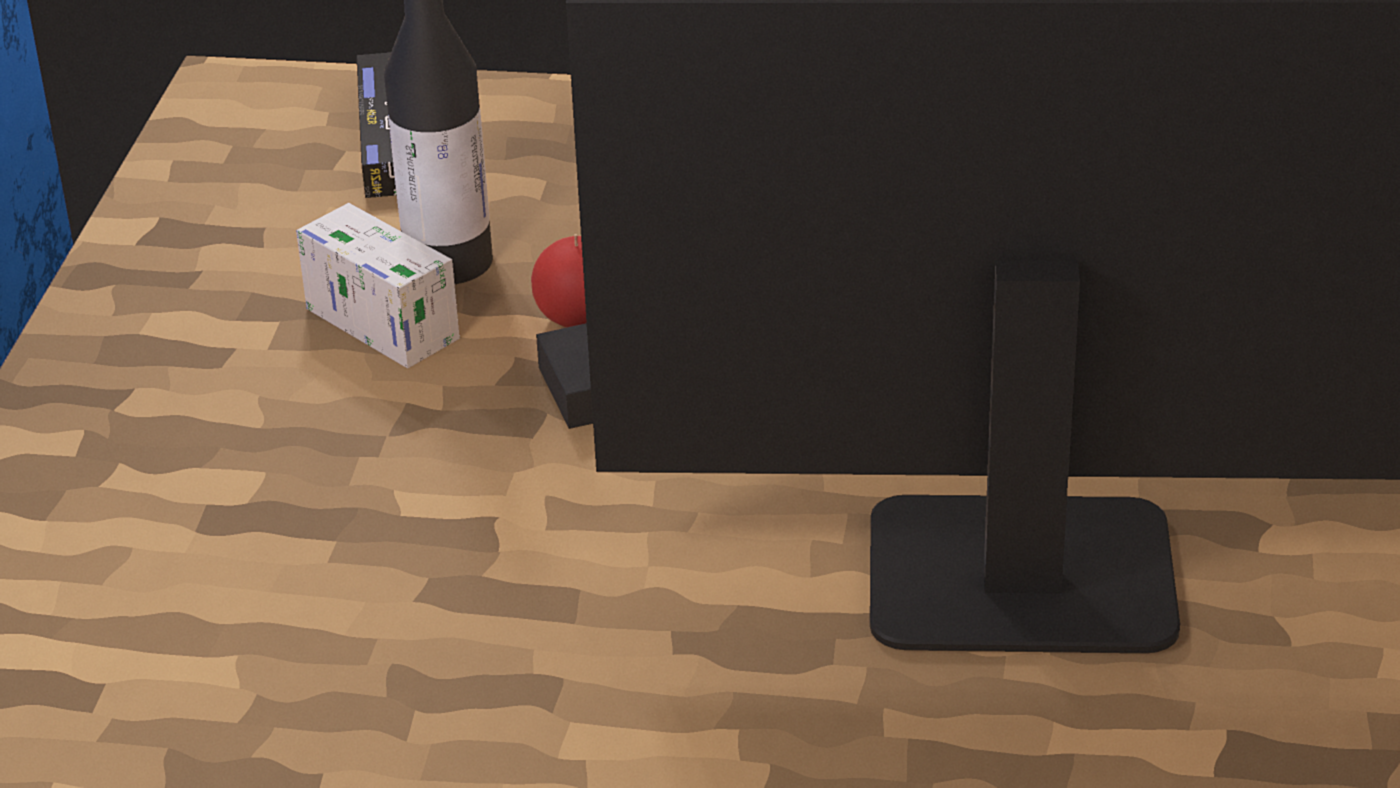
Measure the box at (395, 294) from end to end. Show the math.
True size: about 15.4 cm
Opposite edges: (297, 236), (458, 331)
Size in the image = sqrt((458 - 297)^2 + (331 - 236)^2) = 187 px
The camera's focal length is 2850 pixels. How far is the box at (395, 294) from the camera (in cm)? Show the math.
Distance from the camera = focal length * true size / size in the image = 2850 * 15.4 / 187 = 234.7 cm
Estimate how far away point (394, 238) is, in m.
2.325
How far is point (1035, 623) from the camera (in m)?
2.021
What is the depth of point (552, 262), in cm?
231.4
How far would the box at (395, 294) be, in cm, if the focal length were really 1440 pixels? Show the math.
Distance from the camera = focal length * true size / size in the image = 1440 * 15.4 / 187 = 118.6 cm
